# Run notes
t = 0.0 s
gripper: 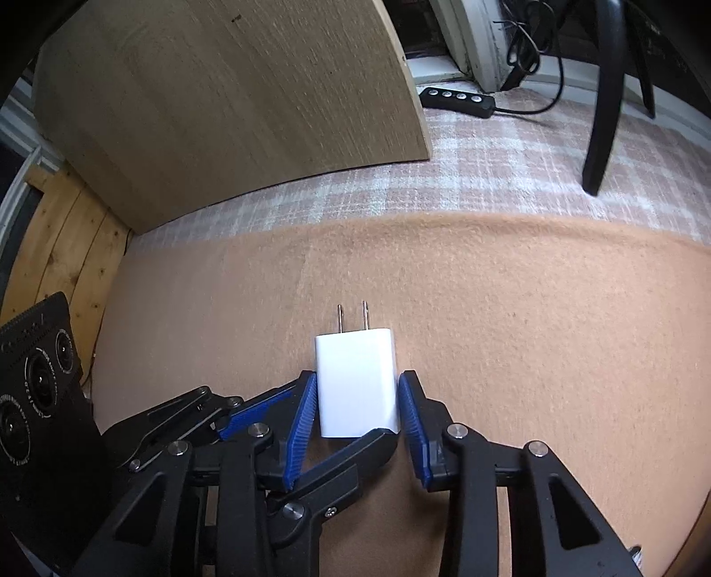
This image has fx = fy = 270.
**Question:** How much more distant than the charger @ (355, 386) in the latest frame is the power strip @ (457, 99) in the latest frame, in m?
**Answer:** 0.063 metres

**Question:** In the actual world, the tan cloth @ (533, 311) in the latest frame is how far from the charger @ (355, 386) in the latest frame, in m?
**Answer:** 0.097 metres

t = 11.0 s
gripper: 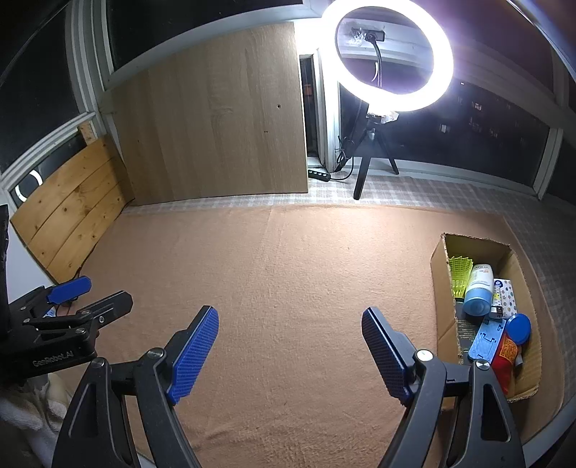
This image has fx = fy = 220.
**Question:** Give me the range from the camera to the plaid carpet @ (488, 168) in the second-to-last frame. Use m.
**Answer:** 0.159 metres

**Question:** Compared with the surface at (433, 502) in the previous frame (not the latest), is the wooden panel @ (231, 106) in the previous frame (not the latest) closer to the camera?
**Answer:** no

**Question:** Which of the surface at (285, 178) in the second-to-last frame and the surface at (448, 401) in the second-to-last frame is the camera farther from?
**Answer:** the surface at (285, 178) in the second-to-last frame

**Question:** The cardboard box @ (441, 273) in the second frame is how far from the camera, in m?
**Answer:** 0.266 metres

